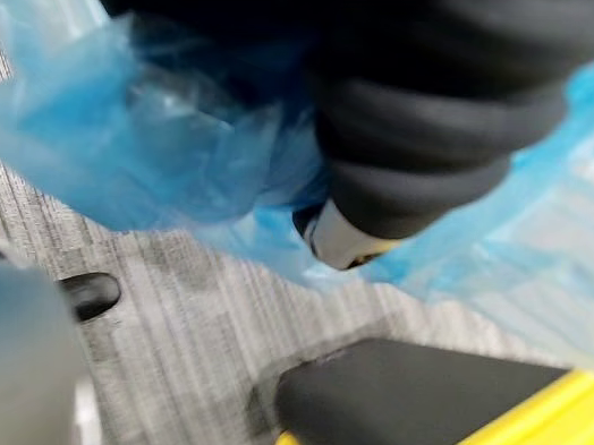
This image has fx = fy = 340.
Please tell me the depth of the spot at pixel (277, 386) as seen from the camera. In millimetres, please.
604 mm
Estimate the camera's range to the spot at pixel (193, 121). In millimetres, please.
93 mm
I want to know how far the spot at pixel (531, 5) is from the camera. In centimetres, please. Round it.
4 cm
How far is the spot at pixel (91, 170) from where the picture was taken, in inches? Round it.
4 in
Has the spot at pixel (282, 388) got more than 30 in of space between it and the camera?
No
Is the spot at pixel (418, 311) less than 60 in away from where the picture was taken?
Yes
